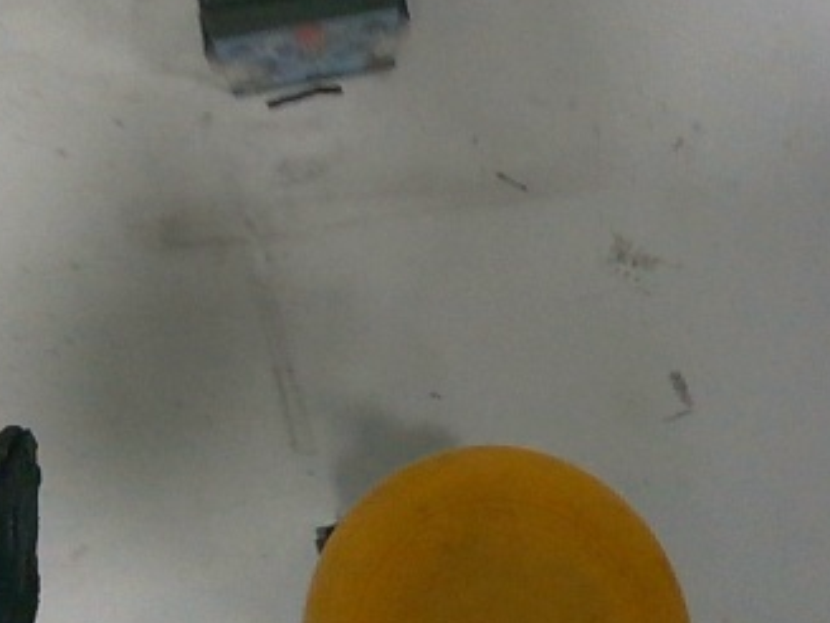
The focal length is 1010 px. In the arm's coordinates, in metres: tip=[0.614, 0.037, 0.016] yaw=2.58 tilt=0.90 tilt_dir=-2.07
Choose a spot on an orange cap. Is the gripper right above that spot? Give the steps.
Orange cap: pixel (502, 619)
Going straight down, the gripper lands at: (406, 437)
Offset right in the image ~ 0.010 m
Offset up in the image ~ -0.017 m
Image right, in the arm's axes = (cos(yaw), sin(yaw)) = (cos(2.58), sin(2.58)) = (-0.846, 0.533)
Image up, in the arm's axes = (-sin(yaw), cos(yaw)) = (-0.533, -0.846)
Move = offset right * image right + offset up * image up = 0.010 * (-0.846, 0.533) + (-0.017) * (-0.533, -0.846) = (0.001, 0.020) m
New position = tip + move = (0.614, 0.037) + (0.001, 0.020) = (0.615, 0.057) m
Distance to move = sqrt(0.001**2 + 0.020**2) = 0.02002 m
Lined up (within 0.02 m)? 0.02002 >= 0.02, so no
